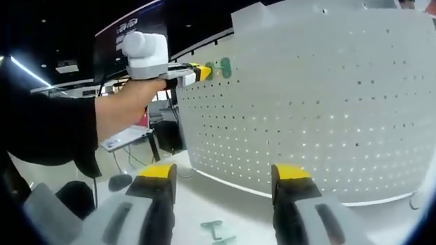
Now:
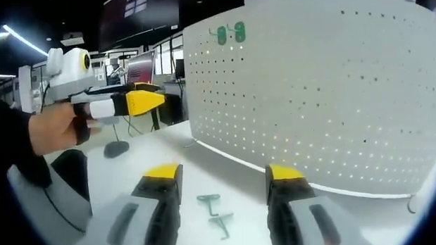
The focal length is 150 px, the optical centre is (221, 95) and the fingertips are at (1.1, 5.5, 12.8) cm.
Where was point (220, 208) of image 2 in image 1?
[224, 232]
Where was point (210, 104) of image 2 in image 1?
[210, 129]
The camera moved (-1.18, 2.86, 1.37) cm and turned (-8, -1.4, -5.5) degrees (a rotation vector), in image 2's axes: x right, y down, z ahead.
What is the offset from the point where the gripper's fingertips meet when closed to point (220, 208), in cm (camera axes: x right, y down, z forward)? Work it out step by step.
In image 1: (224, 232)
Lens distortion: too large to triangulate
Depth by eye ≈ 21.3 cm
Right of the camera ≈ -0.1 cm
Down from the camera ≈ 20.5 cm
From the fingertips = (right, down, depth) − fingertips = (-0.1, 20.5, 21.3) − (1.1, 5.5, 12.8) = (-1.2, 15.0, 8.5) cm
Is that point where the fingertips would close? no
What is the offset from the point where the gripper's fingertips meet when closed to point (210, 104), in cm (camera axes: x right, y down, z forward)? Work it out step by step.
In image 1: (210, 129)
Lens distortion: small
Corrected for the turn = (210, 129) rotated by (8, 1.4, 5.5) degrees = (212, 107)
Disparity in y = 107 − 104 = 3 px, too small to triangulate
Depth by eye ≈ 39.2 cm
Right of the camera ≈ -2.8 cm
Down from the camera ≈ 2.5 cm
From the fingertips = (right, down, depth) − fingertips = (-2.8, 2.5, 39.2) − (1.1, 5.5, 12.8) = (-3.9, -3.0, 26.4) cm
Is that point where the fingertips would close? no
